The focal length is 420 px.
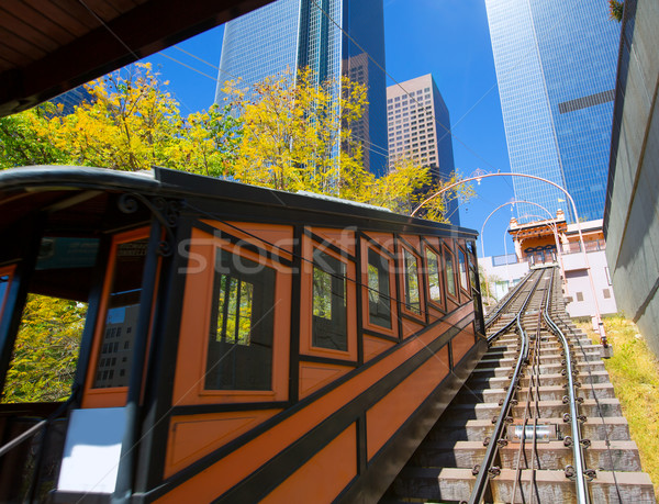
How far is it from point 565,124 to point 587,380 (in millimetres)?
85926

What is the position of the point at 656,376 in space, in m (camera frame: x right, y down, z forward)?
(6.28, 2.39, 7.98)

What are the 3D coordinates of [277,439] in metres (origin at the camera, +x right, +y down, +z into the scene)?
(-0.41, 1.47, 3.24)

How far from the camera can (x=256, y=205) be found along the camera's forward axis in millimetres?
3561

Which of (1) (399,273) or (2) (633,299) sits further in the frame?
(2) (633,299)

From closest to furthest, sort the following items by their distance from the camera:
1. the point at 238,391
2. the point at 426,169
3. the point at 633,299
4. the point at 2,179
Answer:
the point at 2,179 < the point at 238,391 < the point at 633,299 < the point at 426,169

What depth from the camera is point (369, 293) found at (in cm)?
503

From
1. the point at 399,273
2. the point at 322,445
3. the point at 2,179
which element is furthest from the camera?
the point at 399,273

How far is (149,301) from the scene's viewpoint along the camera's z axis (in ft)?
8.63

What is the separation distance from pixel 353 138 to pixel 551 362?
32.7ft

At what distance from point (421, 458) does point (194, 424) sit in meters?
3.93

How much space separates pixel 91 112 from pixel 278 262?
9.23 m

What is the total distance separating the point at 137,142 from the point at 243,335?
8.41 m

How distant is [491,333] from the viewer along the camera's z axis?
12758 mm

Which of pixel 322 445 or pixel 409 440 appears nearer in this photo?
pixel 322 445

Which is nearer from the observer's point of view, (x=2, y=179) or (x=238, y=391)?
(x=2, y=179)

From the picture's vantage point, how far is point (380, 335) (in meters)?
5.09

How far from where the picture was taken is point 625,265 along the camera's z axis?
495 inches

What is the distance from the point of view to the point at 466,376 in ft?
25.6

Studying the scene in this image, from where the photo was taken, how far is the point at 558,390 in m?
6.49

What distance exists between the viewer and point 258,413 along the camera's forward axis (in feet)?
10.3

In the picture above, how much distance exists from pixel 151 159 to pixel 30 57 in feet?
18.5

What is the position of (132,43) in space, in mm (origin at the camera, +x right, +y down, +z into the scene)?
(-2095, -2217, 4410)
